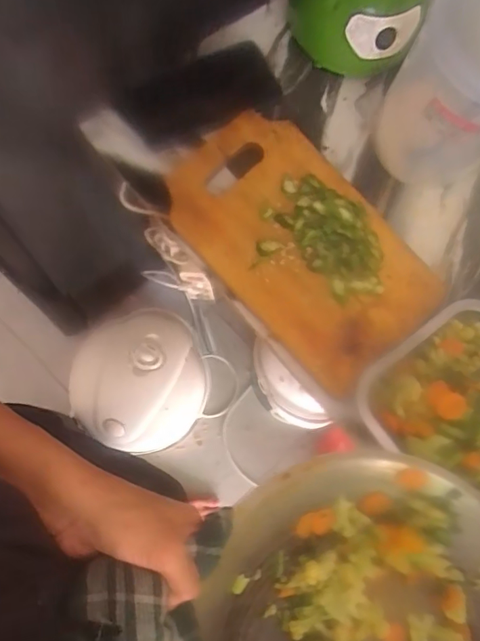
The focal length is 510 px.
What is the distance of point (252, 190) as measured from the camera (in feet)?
1.816

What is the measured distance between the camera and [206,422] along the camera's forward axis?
1228 millimetres

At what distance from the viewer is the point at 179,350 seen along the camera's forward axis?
3.278 ft

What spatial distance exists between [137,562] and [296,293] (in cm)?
31.4

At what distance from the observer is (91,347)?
1.020 meters

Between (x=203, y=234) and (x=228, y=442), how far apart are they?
2.542ft

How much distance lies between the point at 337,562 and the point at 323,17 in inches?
20.74

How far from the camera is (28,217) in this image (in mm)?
934

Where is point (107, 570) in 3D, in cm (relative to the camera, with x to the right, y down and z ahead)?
(-8.3, 15.6, 30.7)

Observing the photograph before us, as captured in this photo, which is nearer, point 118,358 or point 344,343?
point 344,343

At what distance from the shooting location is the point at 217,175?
0.560 m

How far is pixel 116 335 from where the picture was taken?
1.024 m

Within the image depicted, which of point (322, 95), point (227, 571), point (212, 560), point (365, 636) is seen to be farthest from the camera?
point (322, 95)

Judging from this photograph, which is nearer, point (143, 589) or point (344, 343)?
point (143, 589)

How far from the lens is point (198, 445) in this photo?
47.81 inches

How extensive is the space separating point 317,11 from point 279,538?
514mm

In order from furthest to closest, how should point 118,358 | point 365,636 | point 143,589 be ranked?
point 118,358
point 365,636
point 143,589

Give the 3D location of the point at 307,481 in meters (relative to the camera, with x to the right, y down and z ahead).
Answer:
(0.056, 0.135, 0.416)

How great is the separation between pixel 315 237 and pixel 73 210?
1.823 ft

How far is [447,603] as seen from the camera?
45.1 centimetres

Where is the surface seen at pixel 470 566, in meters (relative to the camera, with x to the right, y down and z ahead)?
(0.219, 0.234, 0.452)

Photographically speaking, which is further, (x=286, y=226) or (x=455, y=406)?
(x=286, y=226)

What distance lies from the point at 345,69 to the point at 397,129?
0.282ft
